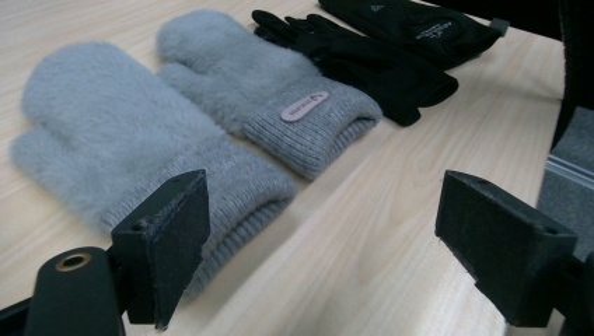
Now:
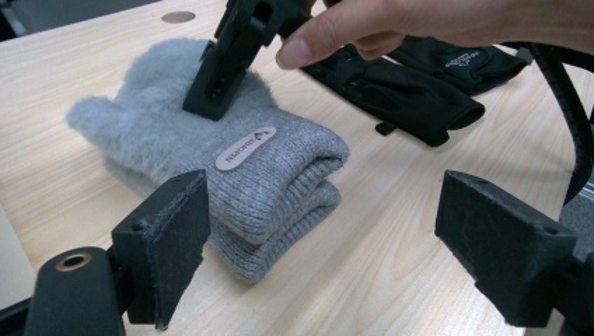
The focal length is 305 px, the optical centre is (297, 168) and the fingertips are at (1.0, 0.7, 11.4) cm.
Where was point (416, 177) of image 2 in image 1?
[386, 160]
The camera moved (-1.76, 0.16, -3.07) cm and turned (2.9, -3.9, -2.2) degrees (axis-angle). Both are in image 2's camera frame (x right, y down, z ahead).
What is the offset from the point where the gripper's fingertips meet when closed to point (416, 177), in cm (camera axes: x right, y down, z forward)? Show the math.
In image 1: (386, 160)
Lens distortion: small
Corrected for the turn = (386, 160) rotated by (-2.9, 3.9, 2.2) degrees = (409, 179)
Shift in x = 409 - 416 = -7 px, too small to triangulate
Depth by eye ≈ 24.0 cm
Right of the camera = (x - centre x) × depth / focal length = (416 - 297) × 24.0 / 305 = 9.4 cm
Down from the camera = (y - centre y) × depth / focal length = (177 - 168) × 24.0 / 305 = 0.7 cm
From the fingertips = (right, down, depth) - fingertips = (9.4, 0.7, 24.0) - (1.0, 0.7, 11.4) = (8.4, 0.0, 12.6) cm
Between the fingers? no
